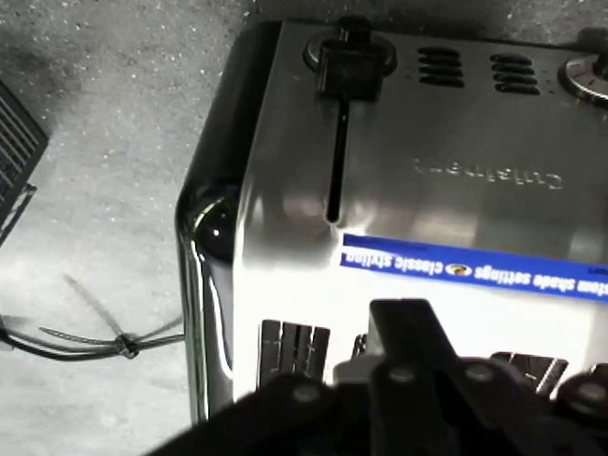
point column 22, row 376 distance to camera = 72.1 centimetres.
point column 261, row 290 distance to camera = 31.0 centimetres.
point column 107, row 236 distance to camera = 55.9 centimetres.
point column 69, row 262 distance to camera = 58.6 centimetres.
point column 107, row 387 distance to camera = 71.9 centimetres.
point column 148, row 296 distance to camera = 60.6 centimetres.
